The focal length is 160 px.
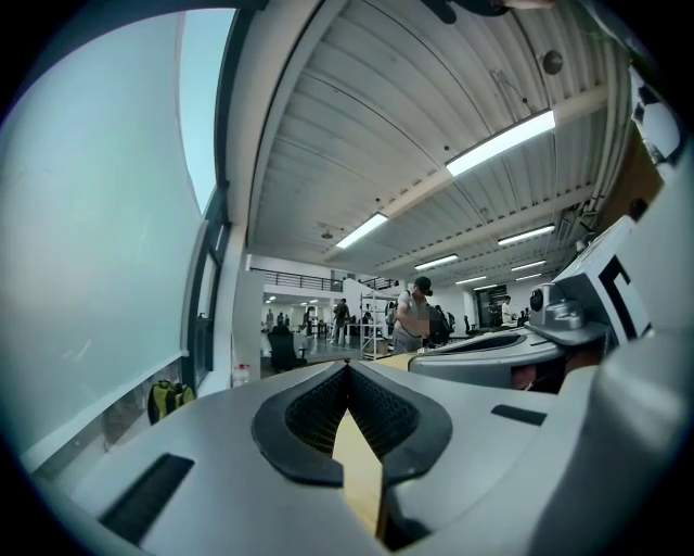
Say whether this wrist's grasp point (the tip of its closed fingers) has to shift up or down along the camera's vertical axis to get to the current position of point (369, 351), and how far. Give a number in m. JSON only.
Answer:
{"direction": "down", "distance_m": 1.865}

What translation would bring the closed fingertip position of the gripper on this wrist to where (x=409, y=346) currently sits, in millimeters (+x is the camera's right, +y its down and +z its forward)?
(788, 767, 1811)

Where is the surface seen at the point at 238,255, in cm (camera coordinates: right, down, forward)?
(-162.6, -39.7, 219.0)

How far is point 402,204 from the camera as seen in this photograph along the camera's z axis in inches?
82.10

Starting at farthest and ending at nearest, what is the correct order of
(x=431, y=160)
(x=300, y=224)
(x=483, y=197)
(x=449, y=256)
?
1. (x=449, y=256)
2. (x=300, y=224)
3. (x=483, y=197)
4. (x=431, y=160)

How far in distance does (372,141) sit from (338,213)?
1312 millimetres

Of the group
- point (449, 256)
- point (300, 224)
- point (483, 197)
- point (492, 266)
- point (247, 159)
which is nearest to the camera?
point (247, 159)

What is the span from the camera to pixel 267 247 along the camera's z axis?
3553 millimetres

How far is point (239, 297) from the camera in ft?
6.884

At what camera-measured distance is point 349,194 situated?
2.164 m

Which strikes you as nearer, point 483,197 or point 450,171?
point 450,171

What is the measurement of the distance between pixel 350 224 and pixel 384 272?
2107 millimetres

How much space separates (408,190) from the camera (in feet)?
6.629

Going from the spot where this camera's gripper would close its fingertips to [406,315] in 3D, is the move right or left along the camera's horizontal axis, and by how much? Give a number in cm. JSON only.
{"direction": "right", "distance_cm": 70.8}

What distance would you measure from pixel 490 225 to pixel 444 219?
3.532 feet

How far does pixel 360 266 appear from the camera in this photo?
4459 millimetres

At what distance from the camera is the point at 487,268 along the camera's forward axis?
4.187 m

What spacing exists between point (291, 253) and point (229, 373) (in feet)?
9.201

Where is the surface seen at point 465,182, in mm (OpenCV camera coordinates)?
(1637, -1362, 1756)

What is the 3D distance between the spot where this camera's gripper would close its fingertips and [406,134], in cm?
198.7

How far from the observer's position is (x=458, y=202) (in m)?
2.162

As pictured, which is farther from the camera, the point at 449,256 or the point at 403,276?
the point at 403,276

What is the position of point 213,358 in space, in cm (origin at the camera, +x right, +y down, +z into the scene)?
(-175.0, 101.0, 168.9)

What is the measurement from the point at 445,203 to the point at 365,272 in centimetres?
266.5

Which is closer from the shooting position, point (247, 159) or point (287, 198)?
point (247, 159)

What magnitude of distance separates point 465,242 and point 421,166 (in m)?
2.271

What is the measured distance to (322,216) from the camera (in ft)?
8.745
